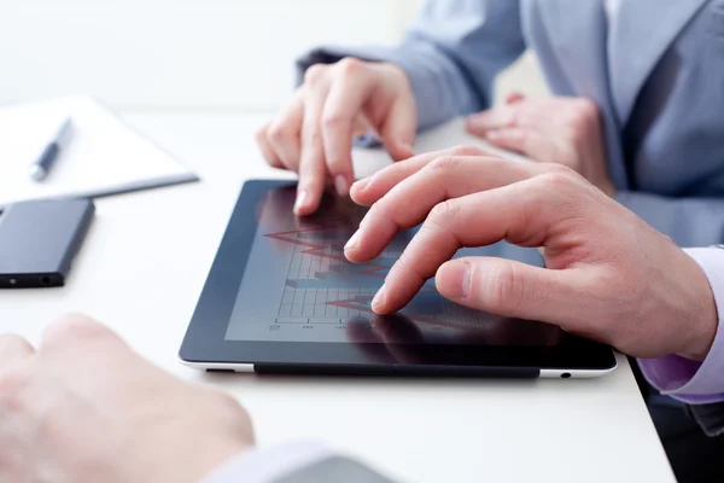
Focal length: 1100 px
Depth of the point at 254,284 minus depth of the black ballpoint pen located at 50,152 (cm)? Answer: -14.7
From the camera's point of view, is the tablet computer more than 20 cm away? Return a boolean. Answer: True
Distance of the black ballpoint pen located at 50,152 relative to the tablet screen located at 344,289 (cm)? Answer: 24.8
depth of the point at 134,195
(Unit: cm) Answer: 64.5
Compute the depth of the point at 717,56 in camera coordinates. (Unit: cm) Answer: 69.9
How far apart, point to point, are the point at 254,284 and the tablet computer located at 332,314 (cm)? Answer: 4.6
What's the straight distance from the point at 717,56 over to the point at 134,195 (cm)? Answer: 37.5
